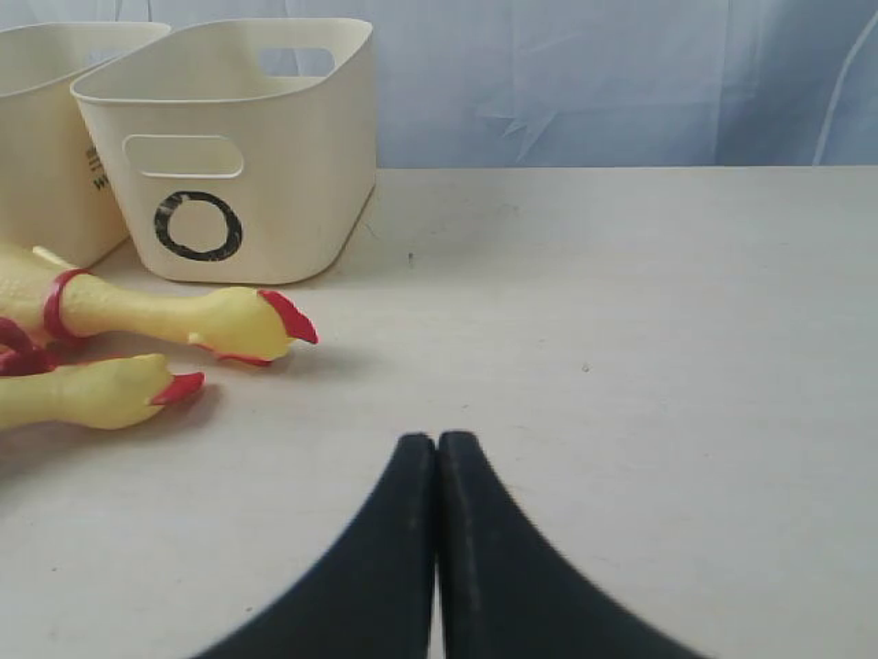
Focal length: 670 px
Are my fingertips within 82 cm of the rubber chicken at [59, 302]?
Yes
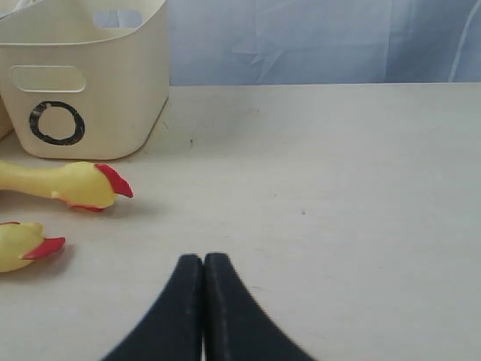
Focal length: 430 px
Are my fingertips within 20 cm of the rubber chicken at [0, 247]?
No
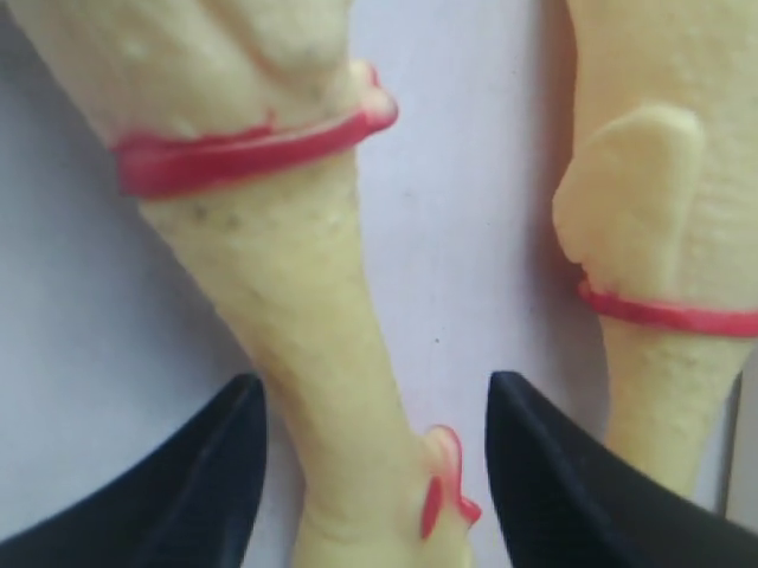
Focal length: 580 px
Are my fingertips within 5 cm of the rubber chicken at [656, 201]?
No
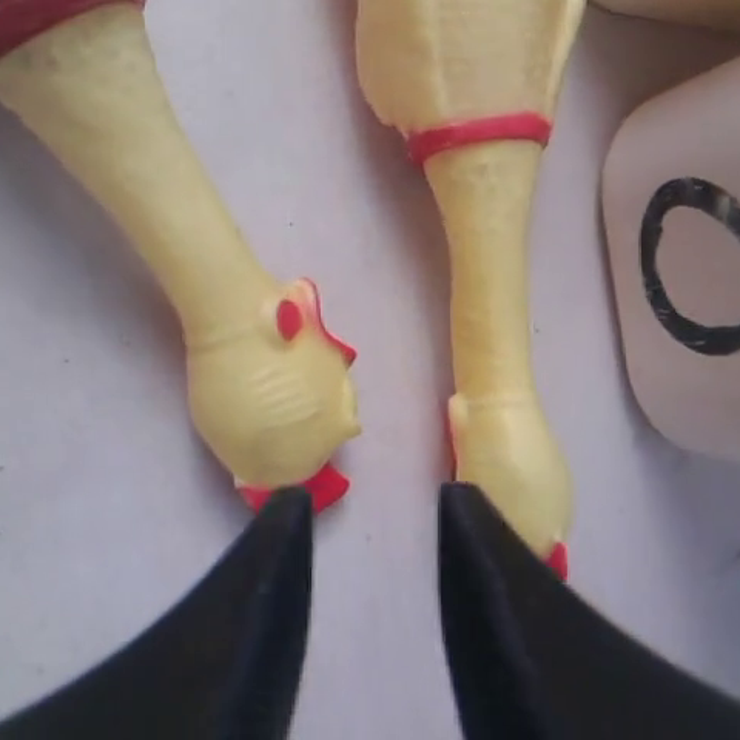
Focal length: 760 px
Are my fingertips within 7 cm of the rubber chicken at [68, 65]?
No
